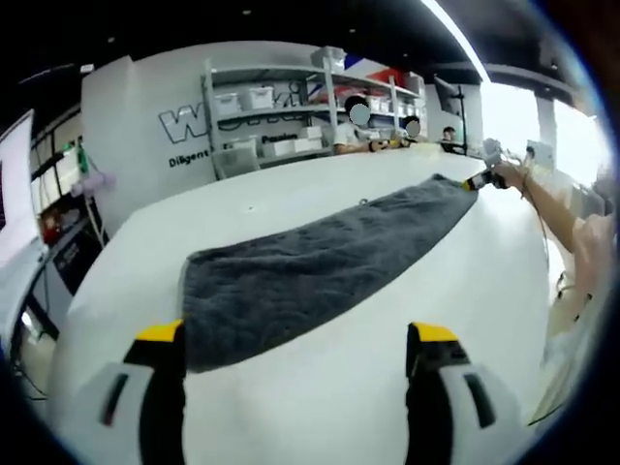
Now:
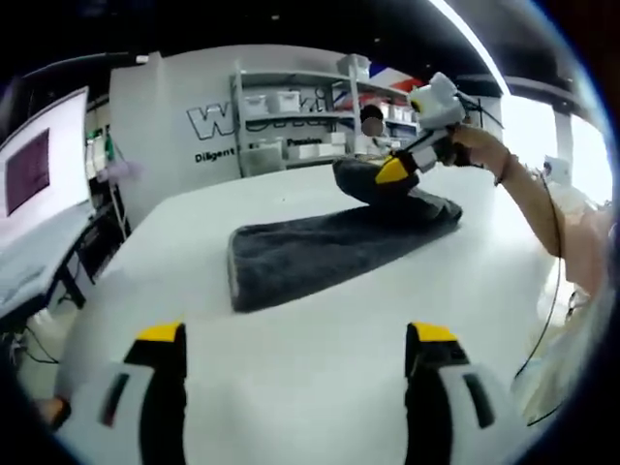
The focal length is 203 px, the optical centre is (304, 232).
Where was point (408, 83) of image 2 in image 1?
[384, 74]
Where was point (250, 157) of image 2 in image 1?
[223, 158]
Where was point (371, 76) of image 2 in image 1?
[346, 67]
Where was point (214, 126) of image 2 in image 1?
[186, 128]
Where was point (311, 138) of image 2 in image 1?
[286, 133]
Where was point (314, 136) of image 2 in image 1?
[289, 131]
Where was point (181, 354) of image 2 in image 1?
on the gripper
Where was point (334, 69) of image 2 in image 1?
[308, 62]
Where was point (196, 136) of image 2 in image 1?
[168, 140]
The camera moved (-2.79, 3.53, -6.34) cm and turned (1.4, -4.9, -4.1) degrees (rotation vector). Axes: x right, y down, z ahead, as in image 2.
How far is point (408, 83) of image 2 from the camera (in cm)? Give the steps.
In image 1: (384, 74)
Lens distortion: too large to triangulate
Estimated depth ~ 337.2 cm
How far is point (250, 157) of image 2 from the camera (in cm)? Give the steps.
In image 1: (223, 158)
Lens distortion: too large to triangulate
Estimated depth ~ 155.8 cm
